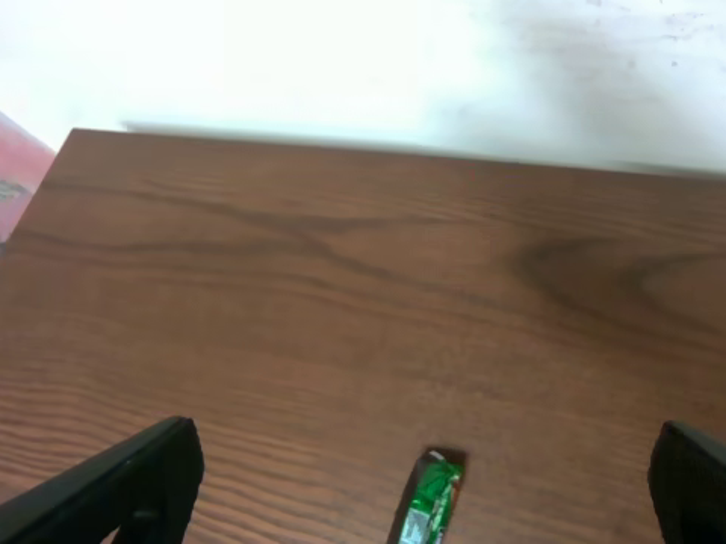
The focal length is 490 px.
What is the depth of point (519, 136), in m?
0.446
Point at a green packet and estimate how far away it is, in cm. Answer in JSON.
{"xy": [425, 508], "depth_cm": 32.0}
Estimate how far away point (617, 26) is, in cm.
34.1
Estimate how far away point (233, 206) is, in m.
0.478
